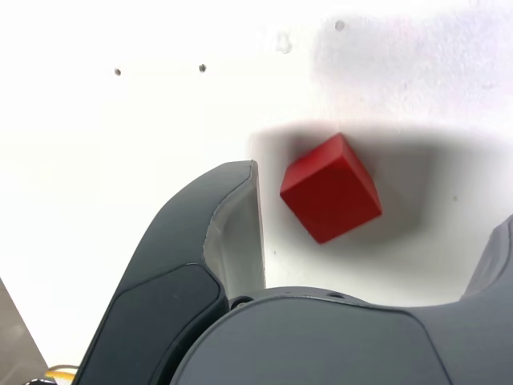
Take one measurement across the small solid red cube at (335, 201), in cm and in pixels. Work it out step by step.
True size ≈ 5.0 cm
Opposite edges: (305, 155), (353, 228)
Size in pixels = sqrt((353 - 305)^2 + (228 - 155)^2) = 87 px
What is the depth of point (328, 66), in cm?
17.1
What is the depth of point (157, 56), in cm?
18.8
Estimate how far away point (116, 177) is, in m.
0.238
